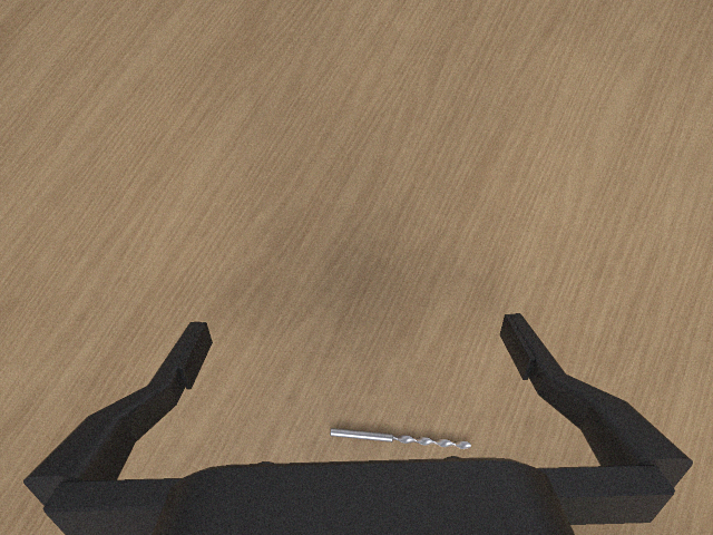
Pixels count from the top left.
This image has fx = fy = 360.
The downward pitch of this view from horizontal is 77°.
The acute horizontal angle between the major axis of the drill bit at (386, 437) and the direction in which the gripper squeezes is 7°.
